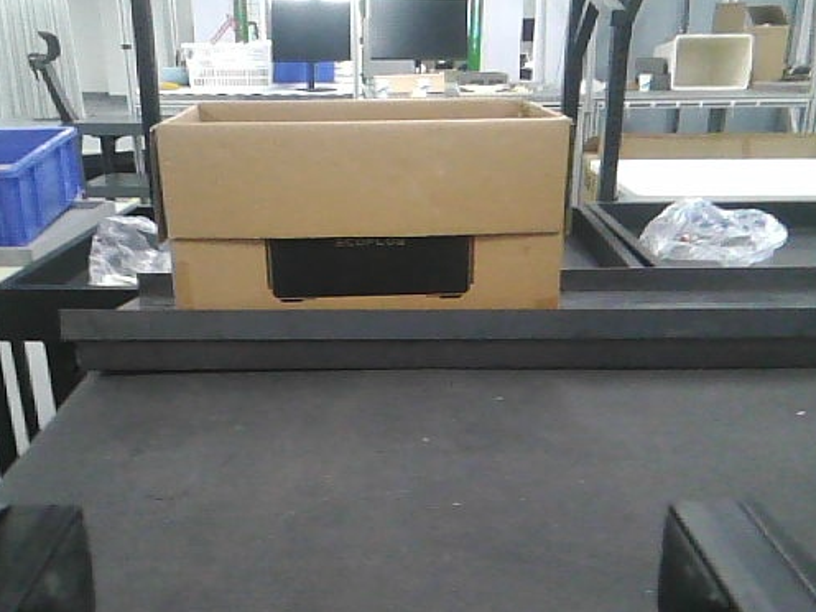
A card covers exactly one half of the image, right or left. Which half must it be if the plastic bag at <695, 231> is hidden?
Right.
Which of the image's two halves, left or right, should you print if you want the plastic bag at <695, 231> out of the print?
Left.
